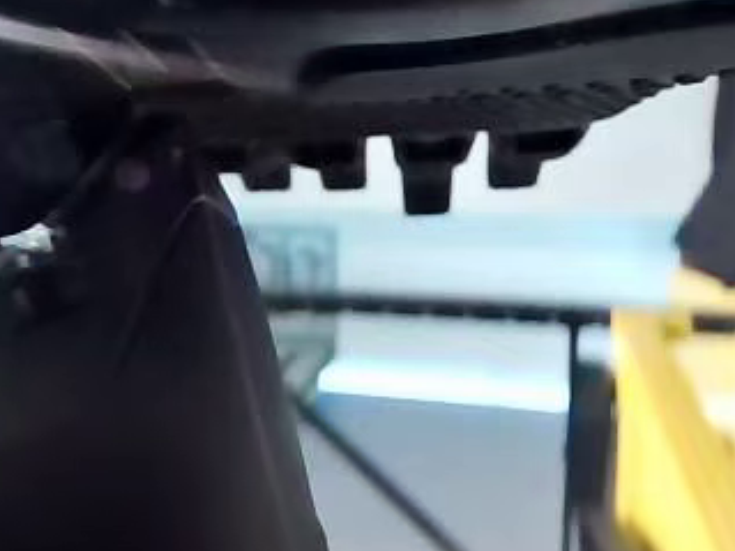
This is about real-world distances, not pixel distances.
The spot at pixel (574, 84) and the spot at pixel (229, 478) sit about 2 in from each other.
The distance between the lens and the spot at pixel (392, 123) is 3 in.
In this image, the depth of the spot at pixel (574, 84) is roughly 3 in.
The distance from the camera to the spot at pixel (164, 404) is 3 in.
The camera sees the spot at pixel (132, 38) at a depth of 2 in.
